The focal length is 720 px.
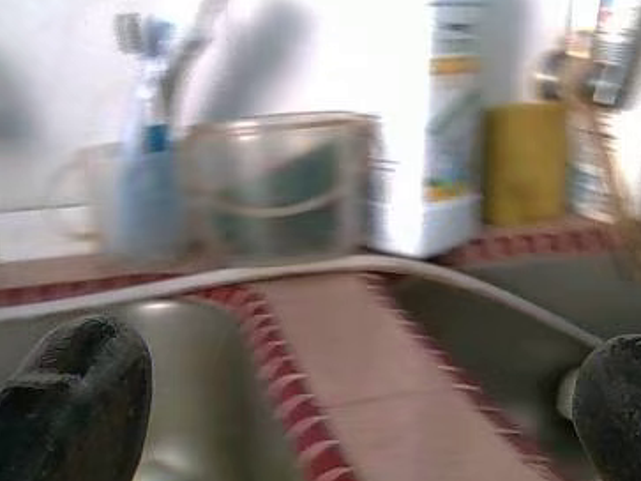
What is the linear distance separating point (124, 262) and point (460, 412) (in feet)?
0.90

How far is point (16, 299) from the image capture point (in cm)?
44.8

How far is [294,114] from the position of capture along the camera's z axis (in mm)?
547

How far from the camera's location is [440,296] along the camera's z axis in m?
0.50

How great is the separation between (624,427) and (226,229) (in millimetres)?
370

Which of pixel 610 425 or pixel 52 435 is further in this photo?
pixel 610 425

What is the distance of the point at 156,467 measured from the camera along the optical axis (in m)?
0.47

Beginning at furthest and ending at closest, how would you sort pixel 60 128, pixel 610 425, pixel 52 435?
pixel 60 128
pixel 610 425
pixel 52 435

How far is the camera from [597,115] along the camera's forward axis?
54.7 cm

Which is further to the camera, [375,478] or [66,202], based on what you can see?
[66,202]

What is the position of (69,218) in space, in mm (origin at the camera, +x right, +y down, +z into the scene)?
(-183, -16, 522)

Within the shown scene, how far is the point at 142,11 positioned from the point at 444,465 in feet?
1.25

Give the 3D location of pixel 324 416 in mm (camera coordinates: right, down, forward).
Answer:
(1, 74, 297)

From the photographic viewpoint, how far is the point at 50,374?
3.12 inches

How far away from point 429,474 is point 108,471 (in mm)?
191

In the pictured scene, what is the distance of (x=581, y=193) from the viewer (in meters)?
0.59

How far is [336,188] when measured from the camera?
454mm

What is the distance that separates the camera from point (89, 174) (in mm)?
473

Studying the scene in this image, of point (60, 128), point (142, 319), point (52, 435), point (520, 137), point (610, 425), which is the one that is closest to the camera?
point (52, 435)

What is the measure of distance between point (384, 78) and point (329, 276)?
13.4 cm

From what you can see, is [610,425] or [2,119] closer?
[610,425]

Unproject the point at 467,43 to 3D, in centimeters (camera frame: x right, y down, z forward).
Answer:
(9.5, -12.7, 47.5)

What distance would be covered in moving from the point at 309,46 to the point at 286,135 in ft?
0.42
